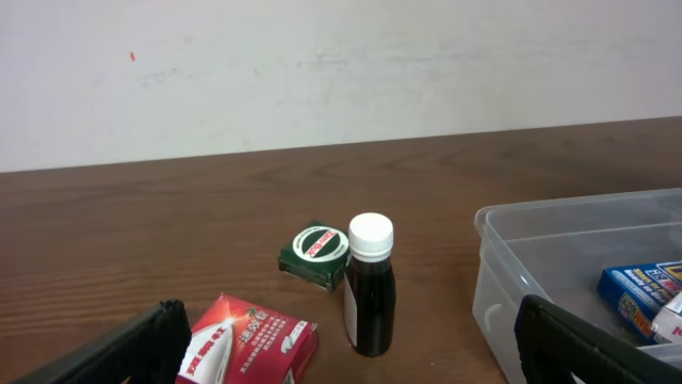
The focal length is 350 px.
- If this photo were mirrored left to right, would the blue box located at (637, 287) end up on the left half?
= yes
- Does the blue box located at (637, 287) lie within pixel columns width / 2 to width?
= yes
